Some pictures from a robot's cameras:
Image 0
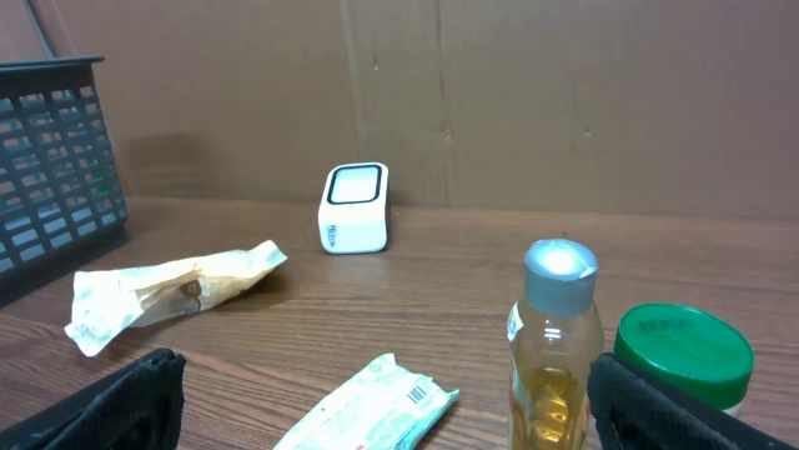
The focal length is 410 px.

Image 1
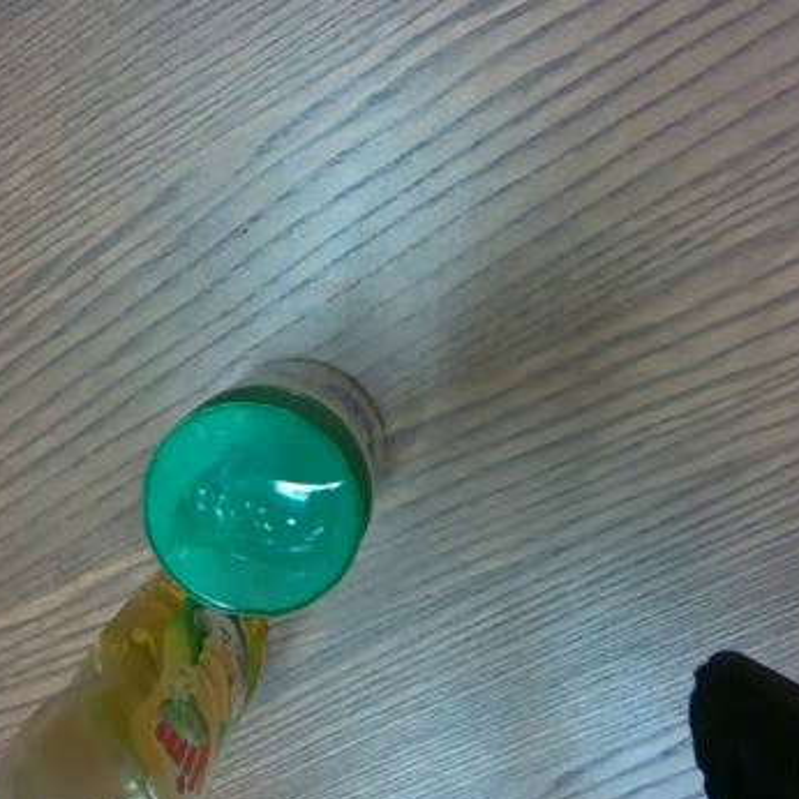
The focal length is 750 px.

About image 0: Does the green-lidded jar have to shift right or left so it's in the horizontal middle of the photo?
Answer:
left
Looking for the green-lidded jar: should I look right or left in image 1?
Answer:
left
